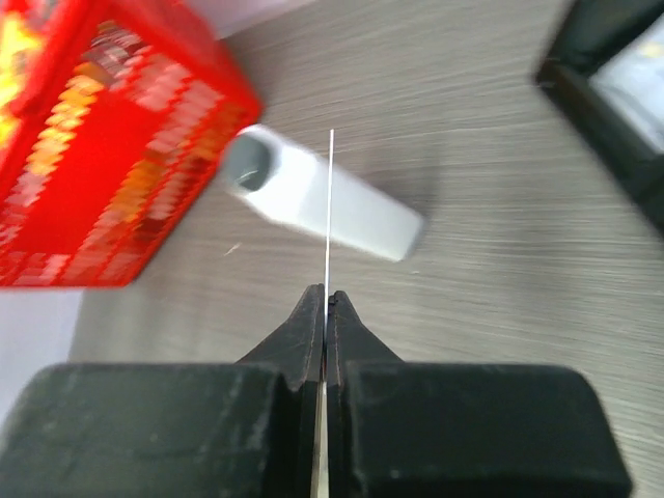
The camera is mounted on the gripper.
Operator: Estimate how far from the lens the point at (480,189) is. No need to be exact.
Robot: 13 inches
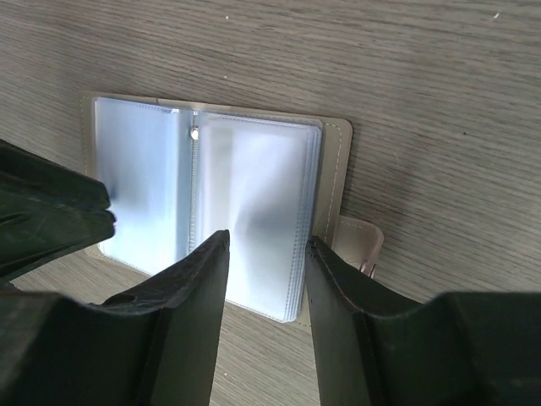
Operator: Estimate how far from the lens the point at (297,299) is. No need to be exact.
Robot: 6 inches
